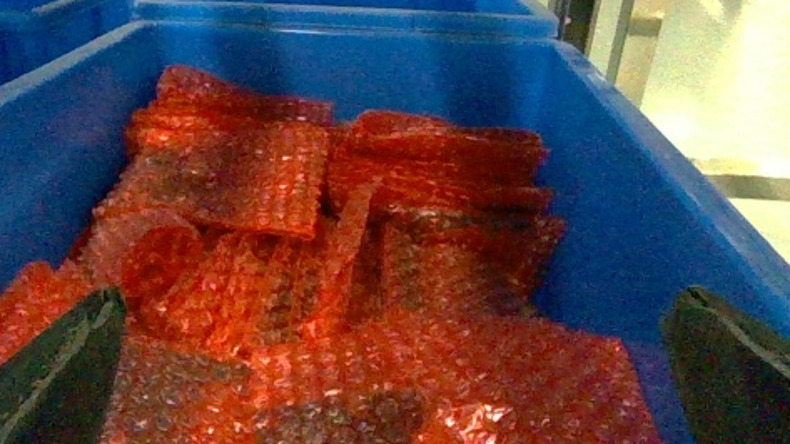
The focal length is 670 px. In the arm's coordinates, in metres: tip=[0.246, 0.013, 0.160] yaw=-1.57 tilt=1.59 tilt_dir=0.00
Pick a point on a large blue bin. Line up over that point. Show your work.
Large blue bin: pixel (677, 237)
Spot straight below the gripper: below the picture
Gap right in the picture: about 0.132 m
Gap up in the picture: about 0.148 m
Picture right, in the arm's axes = (cos(yaw), sin(yaw)) = (cos(-1.57), sin(-1.57)) = (0.001, -1.000)
Picture up, in the arm's axes = (-sin(yaw), cos(yaw)) = (1.000, 0.001)
Move = gap right * picture right + gap up * picture up = 0.132 * (0.001, -1.000) + 0.148 * (1.000, 0.001) = (0.148, -0.132) m
Target = tip + move = (0.246, 0.013) + (0.148, -0.132) = (0.394, -0.119) m
Distance to move = sqrt(0.148^2 + (-0.132)^2) = 0.198 m
Already lined up (within 0.02 m)? 0.198 >= 0.02, so no
